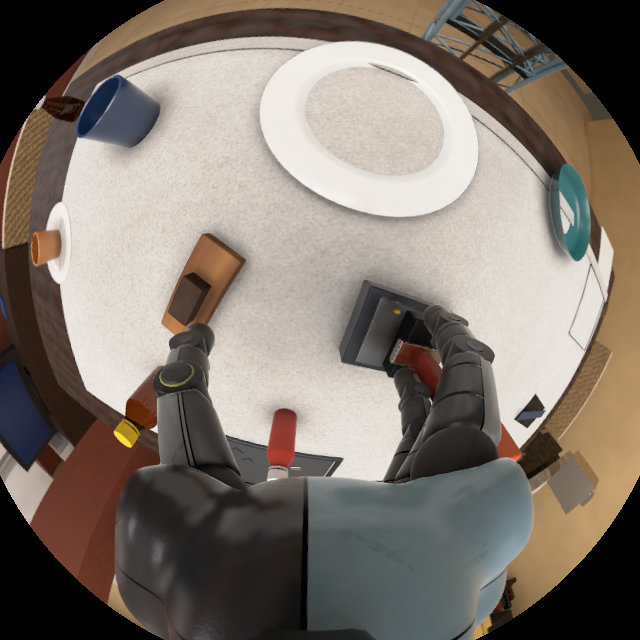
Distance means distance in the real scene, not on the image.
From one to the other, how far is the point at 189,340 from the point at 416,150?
0.28 metres

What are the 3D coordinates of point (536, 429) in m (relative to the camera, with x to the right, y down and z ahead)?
(0.850, 0.430, 0.448)

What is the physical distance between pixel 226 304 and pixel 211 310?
0.02 m

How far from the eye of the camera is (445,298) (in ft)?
0.77

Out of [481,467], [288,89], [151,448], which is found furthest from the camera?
[151,448]

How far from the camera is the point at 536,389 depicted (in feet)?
1.08

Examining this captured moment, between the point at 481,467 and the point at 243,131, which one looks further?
the point at 243,131

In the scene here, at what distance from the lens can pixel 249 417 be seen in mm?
302

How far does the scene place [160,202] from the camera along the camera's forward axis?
18.0 centimetres

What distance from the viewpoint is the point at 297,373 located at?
270mm

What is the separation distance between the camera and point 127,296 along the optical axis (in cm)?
22.1

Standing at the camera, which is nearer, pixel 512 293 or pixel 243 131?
pixel 243 131

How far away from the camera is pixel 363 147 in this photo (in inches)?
6.69

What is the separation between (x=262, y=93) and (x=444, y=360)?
0.29 m

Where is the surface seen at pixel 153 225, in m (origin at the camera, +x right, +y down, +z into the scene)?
(-0.205, -0.116, 0.190)

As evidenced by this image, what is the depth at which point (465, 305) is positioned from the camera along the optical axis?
23.9 cm

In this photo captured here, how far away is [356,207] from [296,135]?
10.0cm

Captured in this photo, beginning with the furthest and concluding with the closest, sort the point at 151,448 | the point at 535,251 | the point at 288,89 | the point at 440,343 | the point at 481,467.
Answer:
the point at 151,448, the point at 535,251, the point at 288,89, the point at 440,343, the point at 481,467

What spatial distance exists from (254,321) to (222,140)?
0.22 m

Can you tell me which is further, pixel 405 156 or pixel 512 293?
pixel 512 293

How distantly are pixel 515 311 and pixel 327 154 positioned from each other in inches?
13.85

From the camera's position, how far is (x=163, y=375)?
8.2 cm

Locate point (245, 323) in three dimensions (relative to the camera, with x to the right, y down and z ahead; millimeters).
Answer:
(-88, 4, 242)
